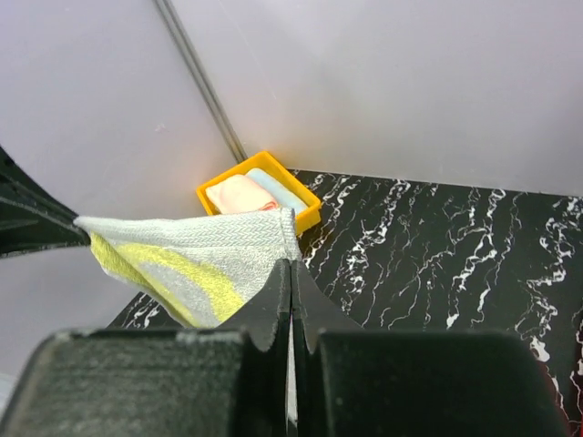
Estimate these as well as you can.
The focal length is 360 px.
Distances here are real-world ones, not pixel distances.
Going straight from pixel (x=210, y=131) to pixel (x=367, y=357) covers 1.11 meters.
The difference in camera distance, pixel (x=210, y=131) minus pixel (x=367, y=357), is 1.04 meters.
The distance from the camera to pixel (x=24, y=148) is 0.72 meters.
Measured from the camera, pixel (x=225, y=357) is 0.03 meters away.
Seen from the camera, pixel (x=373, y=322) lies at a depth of 0.64 meters.
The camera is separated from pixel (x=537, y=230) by 0.67 meters.
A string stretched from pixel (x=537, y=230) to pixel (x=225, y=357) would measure 0.78 meters.
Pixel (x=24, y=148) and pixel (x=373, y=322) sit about 0.77 meters from each other.
